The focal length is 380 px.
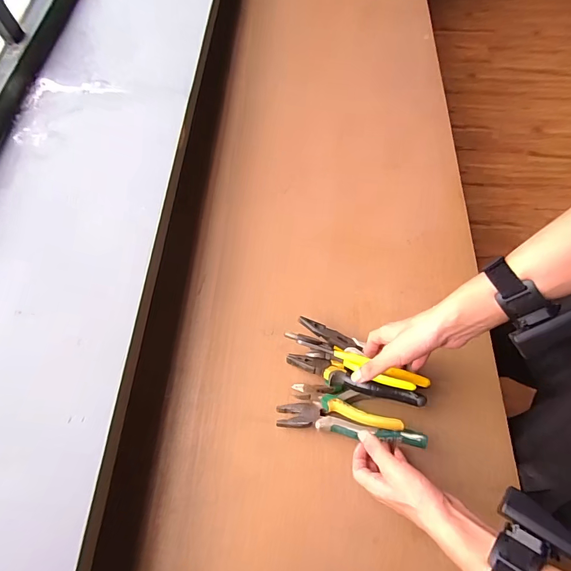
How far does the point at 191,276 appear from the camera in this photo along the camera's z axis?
0.639 m

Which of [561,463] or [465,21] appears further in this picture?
[465,21]

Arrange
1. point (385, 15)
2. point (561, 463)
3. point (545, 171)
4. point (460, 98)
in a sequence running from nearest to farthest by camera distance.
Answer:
point (561, 463)
point (385, 15)
point (545, 171)
point (460, 98)

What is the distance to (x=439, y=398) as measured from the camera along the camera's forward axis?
560 millimetres

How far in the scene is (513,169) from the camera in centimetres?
182.5

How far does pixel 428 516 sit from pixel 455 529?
0.083ft

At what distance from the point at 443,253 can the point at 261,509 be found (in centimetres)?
50.2

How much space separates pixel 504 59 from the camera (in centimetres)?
212.1

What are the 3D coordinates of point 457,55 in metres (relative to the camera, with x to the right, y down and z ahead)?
(0.989, -1.325, 2.159)

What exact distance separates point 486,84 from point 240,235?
6.761 ft

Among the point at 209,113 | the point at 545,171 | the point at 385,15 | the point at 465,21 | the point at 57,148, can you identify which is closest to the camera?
the point at 57,148

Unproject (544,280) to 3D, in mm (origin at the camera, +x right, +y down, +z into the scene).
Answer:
(243, -4, 351)

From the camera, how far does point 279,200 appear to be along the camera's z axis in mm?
735

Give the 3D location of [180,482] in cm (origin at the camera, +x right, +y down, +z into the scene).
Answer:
(-14.2, 26.7, 50.8)

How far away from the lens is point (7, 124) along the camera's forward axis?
26.04 inches

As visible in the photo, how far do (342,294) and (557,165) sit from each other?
1813 mm

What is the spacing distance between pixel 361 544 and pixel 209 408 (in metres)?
0.266

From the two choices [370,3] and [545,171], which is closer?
[370,3]

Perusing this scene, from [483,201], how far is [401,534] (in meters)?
1.668

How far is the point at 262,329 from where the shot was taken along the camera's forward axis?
2.005 feet

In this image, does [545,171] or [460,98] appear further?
[460,98]

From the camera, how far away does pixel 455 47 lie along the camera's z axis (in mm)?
2177

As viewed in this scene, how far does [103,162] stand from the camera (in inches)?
25.27
